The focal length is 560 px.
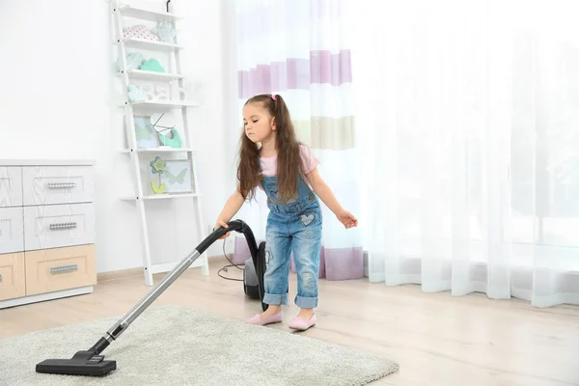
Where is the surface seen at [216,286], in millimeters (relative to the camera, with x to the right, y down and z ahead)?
(-373, 477, 2871)

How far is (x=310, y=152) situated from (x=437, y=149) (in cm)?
80

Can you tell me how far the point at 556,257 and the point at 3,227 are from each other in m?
2.30

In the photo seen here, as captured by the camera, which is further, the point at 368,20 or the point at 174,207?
the point at 174,207

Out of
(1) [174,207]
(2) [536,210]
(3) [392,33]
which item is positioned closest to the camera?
(2) [536,210]

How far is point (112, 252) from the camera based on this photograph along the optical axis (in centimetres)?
311

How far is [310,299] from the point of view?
2012 millimetres

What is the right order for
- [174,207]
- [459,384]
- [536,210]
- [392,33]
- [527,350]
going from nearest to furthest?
[459,384] → [527,350] → [536,210] → [392,33] → [174,207]

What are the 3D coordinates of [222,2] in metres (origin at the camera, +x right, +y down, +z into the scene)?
(-0.45, -1.27, 3.73)

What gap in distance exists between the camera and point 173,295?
2623mm

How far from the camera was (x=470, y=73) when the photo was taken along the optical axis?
2445mm

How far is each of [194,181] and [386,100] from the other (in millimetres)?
1256

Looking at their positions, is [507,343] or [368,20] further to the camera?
[368,20]

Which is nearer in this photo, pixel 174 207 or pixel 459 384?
pixel 459 384

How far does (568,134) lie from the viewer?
2170mm

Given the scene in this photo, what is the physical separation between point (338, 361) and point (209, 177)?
2.25m

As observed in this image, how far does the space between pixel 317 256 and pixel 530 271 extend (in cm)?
95

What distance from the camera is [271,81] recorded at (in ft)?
10.8

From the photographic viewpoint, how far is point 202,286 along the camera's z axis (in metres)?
2.87

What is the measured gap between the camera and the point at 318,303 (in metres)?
2.39

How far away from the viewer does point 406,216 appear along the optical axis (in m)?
2.71

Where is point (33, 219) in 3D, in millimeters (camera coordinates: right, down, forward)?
(-1156, 120, 2531)

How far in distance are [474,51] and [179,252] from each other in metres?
2.03
